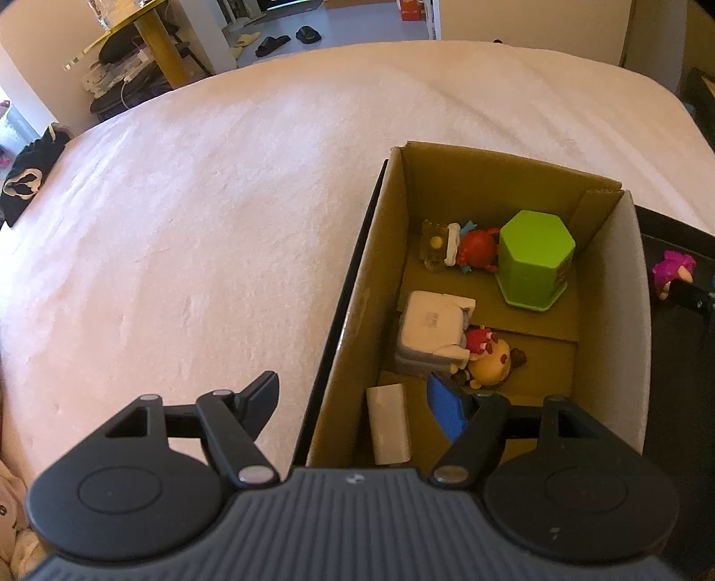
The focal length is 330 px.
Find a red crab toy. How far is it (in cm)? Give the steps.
Pixel: (476, 248)
Opposite edges: (476, 269), (479, 229)
Span in pixels = sqrt((479 - 476)^2 + (269 - 229)^2) = 40 px
Physical span ≈ 2.9 cm
Depth = focal length * physical span / span in pixels = 330 * 2.9 / 40 = 23.9 cm
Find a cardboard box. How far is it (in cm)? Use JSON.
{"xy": [626, 313], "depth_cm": 14.0}
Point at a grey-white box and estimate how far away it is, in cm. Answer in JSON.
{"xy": [431, 333], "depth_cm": 18.8}
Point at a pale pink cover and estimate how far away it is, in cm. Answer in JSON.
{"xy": [201, 215], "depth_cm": 35.1}
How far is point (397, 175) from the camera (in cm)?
19.2
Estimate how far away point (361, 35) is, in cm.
150.9
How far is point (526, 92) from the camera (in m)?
0.354
